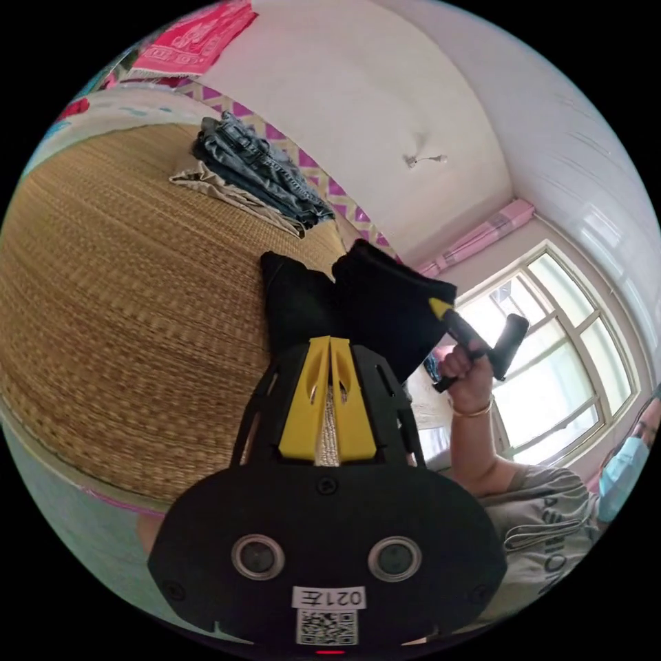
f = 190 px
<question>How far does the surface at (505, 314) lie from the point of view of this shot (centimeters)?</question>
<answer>161.6 cm.</answer>
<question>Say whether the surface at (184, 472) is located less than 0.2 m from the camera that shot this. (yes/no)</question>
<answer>Yes.</answer>
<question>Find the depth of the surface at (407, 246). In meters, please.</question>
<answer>2.178 m.</answer>
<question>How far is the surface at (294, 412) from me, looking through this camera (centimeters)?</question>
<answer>7.5 cm.</answer>
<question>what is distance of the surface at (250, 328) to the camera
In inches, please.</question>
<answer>9.3 in.</answer>
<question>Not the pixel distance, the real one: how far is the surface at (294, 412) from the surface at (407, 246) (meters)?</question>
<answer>2.593 m.</answer>
